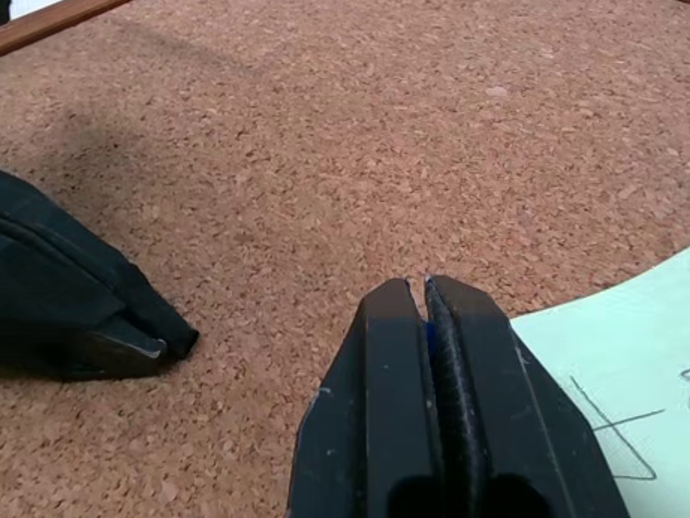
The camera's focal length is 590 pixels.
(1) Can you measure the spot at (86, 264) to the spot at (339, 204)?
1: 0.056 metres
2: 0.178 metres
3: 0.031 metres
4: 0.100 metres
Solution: 1: 0.056 metres
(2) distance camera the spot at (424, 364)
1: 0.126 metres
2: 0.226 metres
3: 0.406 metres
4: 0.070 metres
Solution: 4: 0.070 metres
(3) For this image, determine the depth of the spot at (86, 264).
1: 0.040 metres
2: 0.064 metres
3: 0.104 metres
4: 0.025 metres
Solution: 3: 0.104 metres
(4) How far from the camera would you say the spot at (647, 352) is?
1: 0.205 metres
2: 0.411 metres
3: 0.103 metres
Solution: 3: 0.103 metres
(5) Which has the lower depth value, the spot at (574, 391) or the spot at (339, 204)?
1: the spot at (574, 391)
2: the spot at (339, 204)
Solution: 1: the spot at (574, 391)
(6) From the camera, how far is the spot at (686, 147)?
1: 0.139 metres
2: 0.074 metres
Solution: 1: 0.139 metres
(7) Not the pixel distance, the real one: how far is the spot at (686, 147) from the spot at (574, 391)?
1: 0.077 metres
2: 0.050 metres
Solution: 1: 0.077 metres
